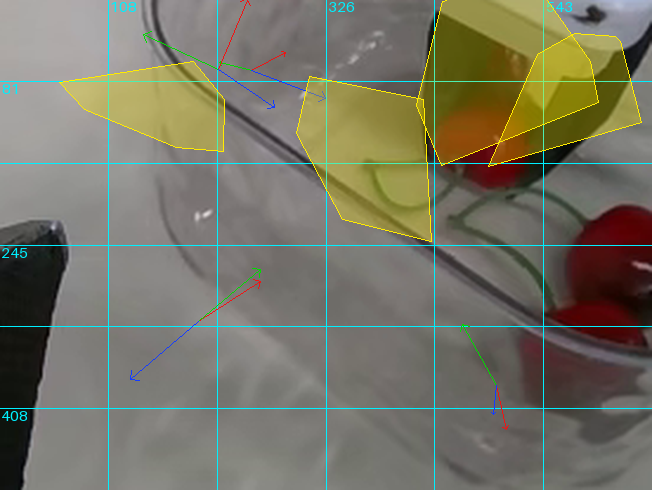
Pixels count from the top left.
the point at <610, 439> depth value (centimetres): 23.2
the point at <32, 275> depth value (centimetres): 9.1
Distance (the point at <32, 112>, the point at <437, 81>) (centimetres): 12.2
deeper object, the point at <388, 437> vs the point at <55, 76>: point at <55, 76>
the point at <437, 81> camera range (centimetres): 25.4
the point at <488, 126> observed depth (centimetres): 25.1
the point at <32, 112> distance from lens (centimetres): 27.7
